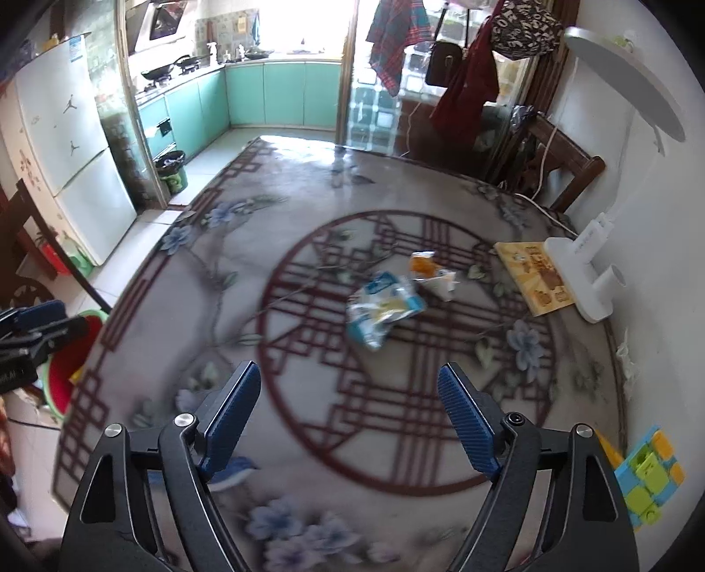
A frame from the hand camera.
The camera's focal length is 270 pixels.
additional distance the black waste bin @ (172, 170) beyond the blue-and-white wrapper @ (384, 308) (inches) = 46.0
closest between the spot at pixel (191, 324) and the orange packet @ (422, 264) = spot at pixel (191, 324)
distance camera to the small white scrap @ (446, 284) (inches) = 12.9
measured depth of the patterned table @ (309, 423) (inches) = 10.0
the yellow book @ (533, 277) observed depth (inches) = 15.5
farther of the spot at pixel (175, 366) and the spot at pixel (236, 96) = spot at pixel (236, 96)
